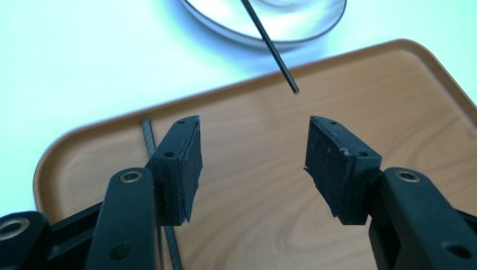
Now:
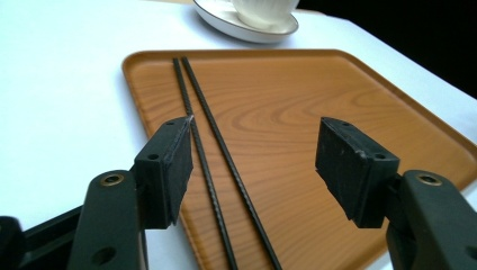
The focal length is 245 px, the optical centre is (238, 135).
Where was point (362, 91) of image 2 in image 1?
[429, 130]
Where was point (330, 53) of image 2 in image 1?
[391, 48]
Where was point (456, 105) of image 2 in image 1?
out of view
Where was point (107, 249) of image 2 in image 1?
on the gripper
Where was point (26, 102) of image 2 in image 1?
out of view
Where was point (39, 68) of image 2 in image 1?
out of view
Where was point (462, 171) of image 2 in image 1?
out of view
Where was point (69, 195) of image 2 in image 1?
out of view
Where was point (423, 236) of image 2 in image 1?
on the gripper
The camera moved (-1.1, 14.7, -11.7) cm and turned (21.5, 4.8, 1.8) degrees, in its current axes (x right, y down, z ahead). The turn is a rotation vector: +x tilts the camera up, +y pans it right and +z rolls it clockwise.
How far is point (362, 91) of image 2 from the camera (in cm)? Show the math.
Match in image 1: (429, 130)
Lens distortion: small
Corrected for the turn = (429, 130) rotated by (-21.5, -4.8, -1.8) degrees = (409, 217)
Parallax in y = 217 - 91 = 126 px
Pixels from centre = 217 - 135 = 82 px
Depth = (focal length × move down - pixels from centre × move ahead) / parallax = (245 × 14.7 - 82 × (-11.7)) / 126 = (3601.5 - (-959.4)) / 126 = 4560.9 / 126 = 36.2 cm
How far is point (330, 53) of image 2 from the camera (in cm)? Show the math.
Match in image 1: (391, 48)
Lens distortion: small
Corrected for the turn = (391, 48) rotated by (-21.5, -4.8, -1.8) degrees = (355, 141)
Parallax in y = 141 - 53 = 88 px
Pixels from centre = 141 - 135 = 6 px
Depth = (focal length × move down - pixels from centre × move ahead) / parallax = (245 × 14.7 - 6 × (-11.7)) / 88 = (3601.5 - (-70.2)) / 88 = 3671.7 / 88 = 41.7 cm
